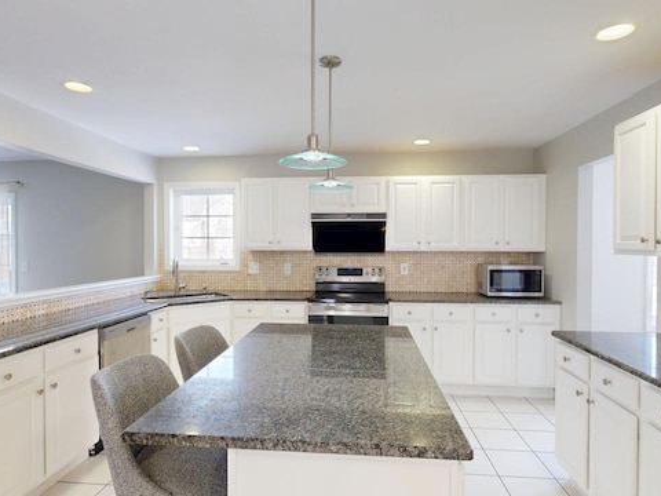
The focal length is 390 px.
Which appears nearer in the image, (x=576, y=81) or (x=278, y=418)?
(x=278, y=418)

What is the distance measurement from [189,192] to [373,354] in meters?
3.44

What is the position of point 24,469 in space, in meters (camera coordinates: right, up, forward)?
(-1.61, -1.16, 2.05)

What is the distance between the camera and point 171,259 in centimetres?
447

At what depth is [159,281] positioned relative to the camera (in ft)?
14.5

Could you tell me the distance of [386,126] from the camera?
10.7 ft

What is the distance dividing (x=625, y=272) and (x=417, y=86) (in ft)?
8.01

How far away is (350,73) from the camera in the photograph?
2.26 metres

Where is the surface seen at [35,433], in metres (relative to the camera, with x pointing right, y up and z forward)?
(-1.60, -1.00, 2.11)

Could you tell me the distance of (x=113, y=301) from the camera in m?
3.61

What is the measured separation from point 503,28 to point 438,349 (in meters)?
2.74

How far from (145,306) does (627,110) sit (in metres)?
3.84

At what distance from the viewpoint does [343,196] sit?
159 inches

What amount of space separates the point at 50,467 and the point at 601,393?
9.70ft

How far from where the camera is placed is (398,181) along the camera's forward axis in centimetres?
401

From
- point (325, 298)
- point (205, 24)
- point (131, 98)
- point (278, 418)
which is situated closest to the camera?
point (278, 418)

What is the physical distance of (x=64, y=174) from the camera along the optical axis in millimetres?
4469

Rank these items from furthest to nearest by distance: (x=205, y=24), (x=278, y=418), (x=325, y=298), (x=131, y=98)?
(x=325, y=298), (x=131, y=98), (x=205, y=24), (x=278, y=418)

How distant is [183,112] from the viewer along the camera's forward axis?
2.90 metres

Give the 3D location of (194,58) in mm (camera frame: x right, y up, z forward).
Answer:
(-718, 1001, 2075)

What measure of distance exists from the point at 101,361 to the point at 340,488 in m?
2.22

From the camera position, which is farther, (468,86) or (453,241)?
(453,241)

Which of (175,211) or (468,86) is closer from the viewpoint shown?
(468,86)
